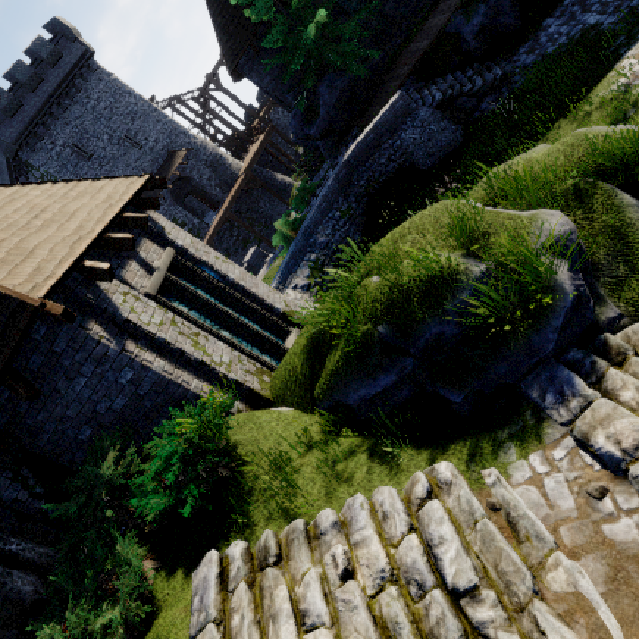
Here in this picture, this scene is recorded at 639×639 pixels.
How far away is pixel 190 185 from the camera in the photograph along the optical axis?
3815 centimetres

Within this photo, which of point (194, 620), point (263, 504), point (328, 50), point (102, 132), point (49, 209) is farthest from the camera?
point (102, 132)

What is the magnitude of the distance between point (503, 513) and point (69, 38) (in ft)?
136

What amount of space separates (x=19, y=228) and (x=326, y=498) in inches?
288

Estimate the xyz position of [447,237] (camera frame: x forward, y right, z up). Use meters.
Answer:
(6.88, 1.76, 1.15)

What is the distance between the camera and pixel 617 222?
21.8 ft

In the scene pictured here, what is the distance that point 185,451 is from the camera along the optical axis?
6266mm

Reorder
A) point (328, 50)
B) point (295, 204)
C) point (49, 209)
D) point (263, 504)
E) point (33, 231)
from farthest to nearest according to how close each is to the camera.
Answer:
point (295, 204), point (328, 50), point (49, 209), point (33, 231), point (263, 504)

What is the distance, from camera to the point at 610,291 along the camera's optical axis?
250 inches

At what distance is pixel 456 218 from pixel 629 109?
7.36 metres

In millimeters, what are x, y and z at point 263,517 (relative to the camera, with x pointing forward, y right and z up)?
(6076, -756, -2610)

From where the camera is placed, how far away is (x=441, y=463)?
5641mm

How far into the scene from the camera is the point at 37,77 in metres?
31.5

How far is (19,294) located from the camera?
614cm

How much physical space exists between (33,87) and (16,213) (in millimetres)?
30067

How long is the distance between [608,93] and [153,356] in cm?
1191

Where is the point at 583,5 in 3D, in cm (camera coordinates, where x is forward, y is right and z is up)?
(1542, 791, 953)

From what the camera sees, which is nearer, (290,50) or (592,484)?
(592,484)

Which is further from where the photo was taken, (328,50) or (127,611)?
(328,50)

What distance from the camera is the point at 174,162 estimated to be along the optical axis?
3631cm

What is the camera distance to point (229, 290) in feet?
37.0

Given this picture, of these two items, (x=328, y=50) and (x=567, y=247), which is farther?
(x=328, y=50)

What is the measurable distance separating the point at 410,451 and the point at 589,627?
97.8 inches
